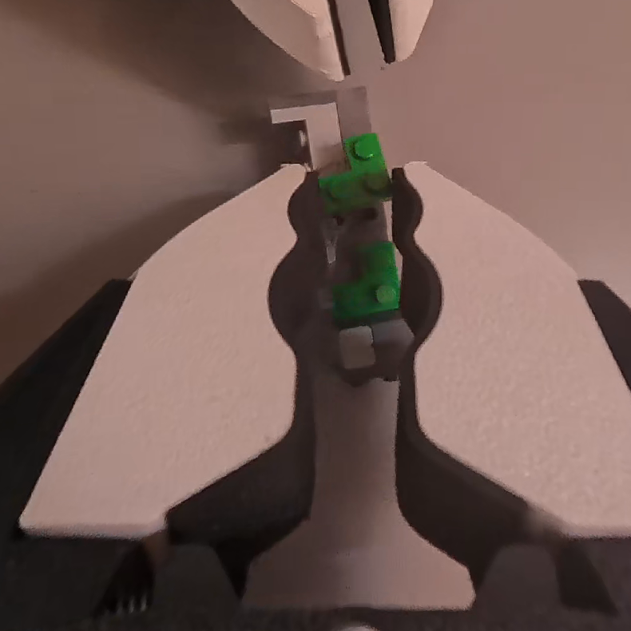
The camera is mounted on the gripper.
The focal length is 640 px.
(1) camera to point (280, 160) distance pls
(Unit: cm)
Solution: The distance from the camera to point (280, 160) is 17.5 centimetres.
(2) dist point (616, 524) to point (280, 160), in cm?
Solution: distance from point (616, 524) to point (280, 160) is roughly 13.2 centimetres
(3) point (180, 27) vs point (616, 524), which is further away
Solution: Looking at point (180, 27) and point (616, 524), the one further back is point (180, 27).
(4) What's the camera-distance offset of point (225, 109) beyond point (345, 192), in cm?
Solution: The depth offset of point (225, 109) relative to point (345, 192) is 3.5 centimetres.
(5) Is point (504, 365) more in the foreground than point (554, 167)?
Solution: Yes
